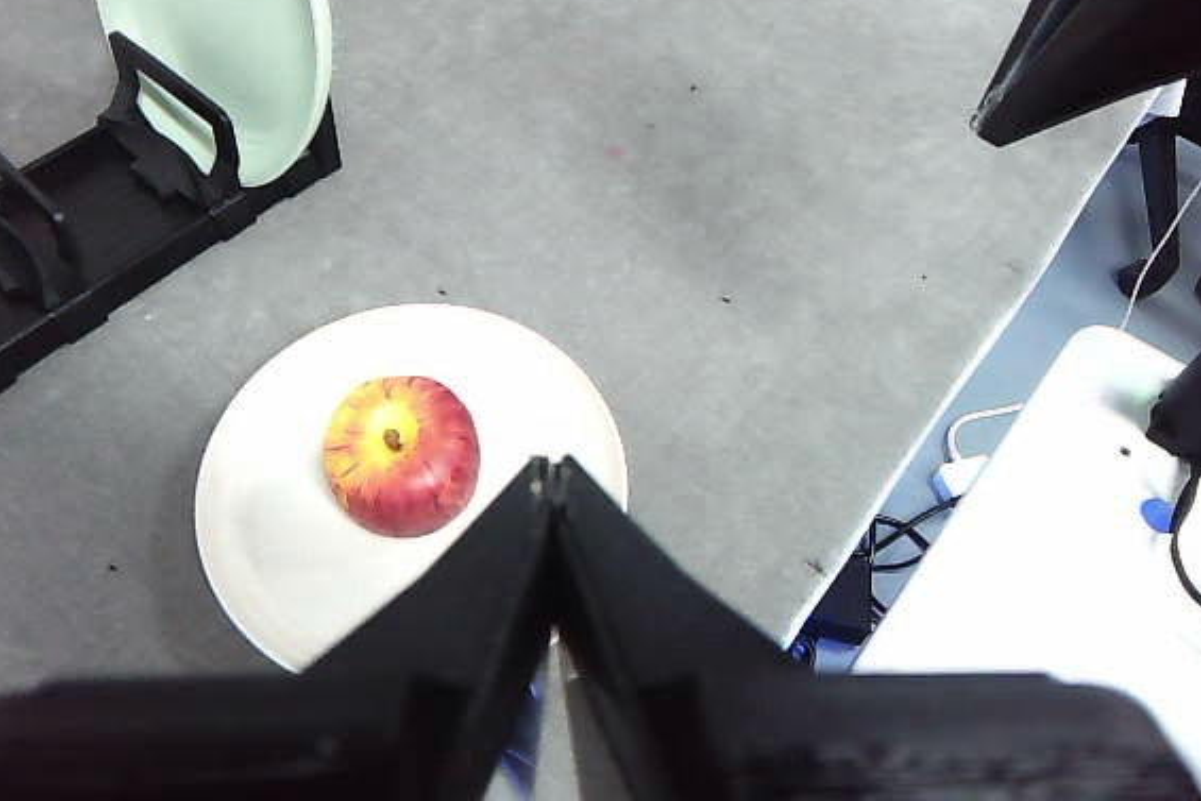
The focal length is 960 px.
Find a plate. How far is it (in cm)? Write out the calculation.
Pixel: (296, 572)
Edges: (201, 554), (574, 364)
Size in pixels = sqrt((574 - 201)**2 + (554 - 364)**2) = 419 px
True size ~ 20.4 cm
Distance from the camera = focal length * true size / size in pixels = 960 * 20.4 / 419 = 46.7 cm
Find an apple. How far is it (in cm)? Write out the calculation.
Pixel: (400, 445)
Edges: (401, 377), (401, 536)
Size in pixels = 536 - 377 = 159 px
True size ~ 7.9 cm
Distance from the camera = focal length * true size / size in pixels = 960 * 7.9 / 159 = 47.7 cm
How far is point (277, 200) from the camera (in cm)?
58.9
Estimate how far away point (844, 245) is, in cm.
59.6
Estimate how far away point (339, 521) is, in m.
0.47
